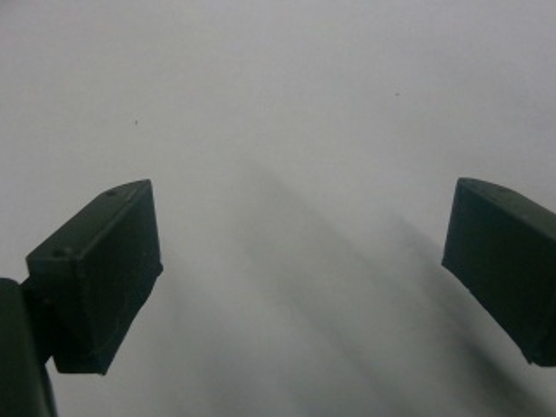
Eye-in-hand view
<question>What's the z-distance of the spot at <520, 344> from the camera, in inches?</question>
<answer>Roughly 2.9 in</answer>
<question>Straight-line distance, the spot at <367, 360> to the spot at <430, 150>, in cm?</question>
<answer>Roughly 7.2 cm</answer>
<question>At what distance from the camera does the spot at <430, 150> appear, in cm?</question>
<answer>Roughly 13.0 cm</answer>
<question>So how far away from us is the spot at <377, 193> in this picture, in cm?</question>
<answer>Roughly 12.7 cm</answer>
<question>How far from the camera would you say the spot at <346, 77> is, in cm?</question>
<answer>Roughly 15.1 cm</answer>
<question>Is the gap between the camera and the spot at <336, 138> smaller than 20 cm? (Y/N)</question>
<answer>Y</answer>
